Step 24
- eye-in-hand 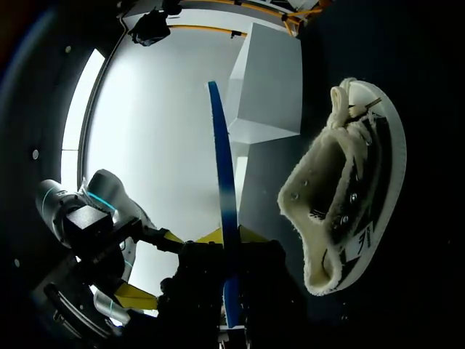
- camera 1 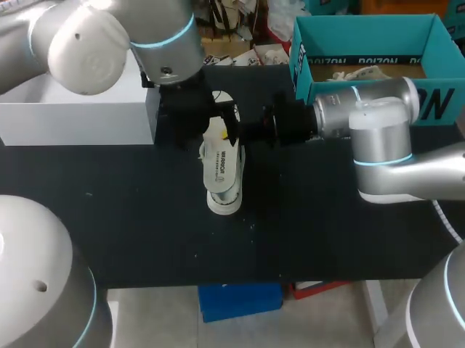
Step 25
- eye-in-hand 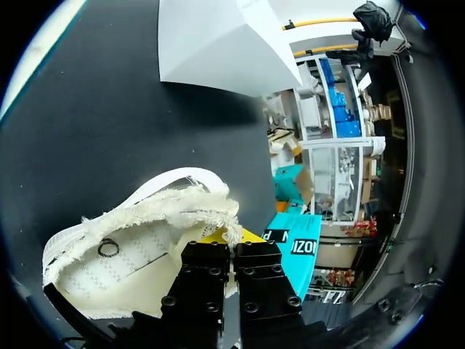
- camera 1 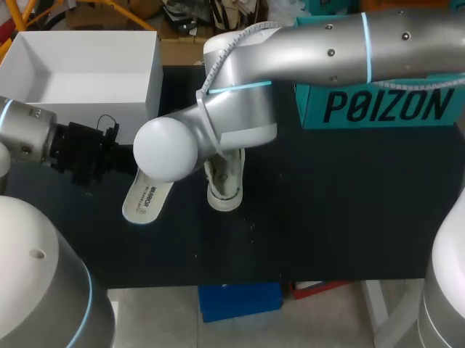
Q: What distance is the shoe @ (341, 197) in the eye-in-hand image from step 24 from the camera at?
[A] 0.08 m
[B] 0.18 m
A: [A] 0.08 m
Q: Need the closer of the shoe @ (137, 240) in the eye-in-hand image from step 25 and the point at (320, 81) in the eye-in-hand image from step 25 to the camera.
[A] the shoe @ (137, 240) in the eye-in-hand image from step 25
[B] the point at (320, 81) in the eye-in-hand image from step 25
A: [A] the shoe @ (137, 240) in the eye-in-hand image from step 25
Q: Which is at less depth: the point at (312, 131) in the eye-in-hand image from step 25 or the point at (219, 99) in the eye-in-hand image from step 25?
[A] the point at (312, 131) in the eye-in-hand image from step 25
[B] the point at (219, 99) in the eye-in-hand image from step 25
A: [B] the point at (219, 99) in the eye-in-hand image from step 25
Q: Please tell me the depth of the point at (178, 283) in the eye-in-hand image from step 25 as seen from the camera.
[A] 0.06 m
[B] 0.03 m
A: [A] 0.06 m
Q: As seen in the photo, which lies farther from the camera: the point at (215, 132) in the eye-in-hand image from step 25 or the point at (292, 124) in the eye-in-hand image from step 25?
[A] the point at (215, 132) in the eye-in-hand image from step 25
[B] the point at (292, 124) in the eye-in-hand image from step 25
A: [B] the point at (292, 124) in the eye-in-hand image from step 25
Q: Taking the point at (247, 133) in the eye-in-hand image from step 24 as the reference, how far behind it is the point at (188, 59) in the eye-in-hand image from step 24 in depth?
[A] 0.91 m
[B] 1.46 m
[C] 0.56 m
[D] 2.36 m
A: [A] 0.91 m
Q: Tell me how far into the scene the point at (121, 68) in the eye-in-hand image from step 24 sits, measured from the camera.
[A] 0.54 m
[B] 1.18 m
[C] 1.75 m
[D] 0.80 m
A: [B] 1.18 m
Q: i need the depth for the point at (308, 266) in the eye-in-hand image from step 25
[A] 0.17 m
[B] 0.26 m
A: [B] 0.26 m
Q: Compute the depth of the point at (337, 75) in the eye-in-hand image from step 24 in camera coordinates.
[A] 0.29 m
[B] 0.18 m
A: [B] 0.18 m
